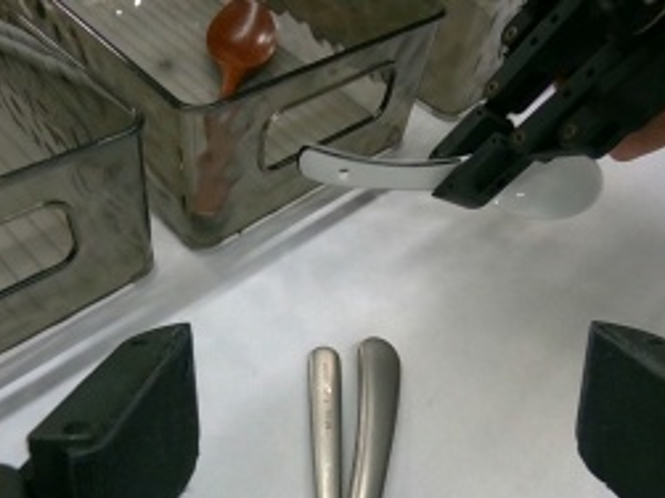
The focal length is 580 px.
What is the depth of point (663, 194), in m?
0.351
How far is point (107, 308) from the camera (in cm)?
23.8
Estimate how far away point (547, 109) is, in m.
0.216
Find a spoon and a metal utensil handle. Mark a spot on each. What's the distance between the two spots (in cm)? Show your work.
Spoon: at (239, 30), depth: about 33.2 cm
Metal utensil handle: at (321, 356), depth: about 23.9 cm
Difference in the image plane: about 19.0 cm
Depth difference = 33.2 - 23.9 = 9.3 cm
Total distance = sqrt(difference in the image plane^2 + depth difference^2) = sqrt(19.0^2 + 9.3^2) = 21.2 cm
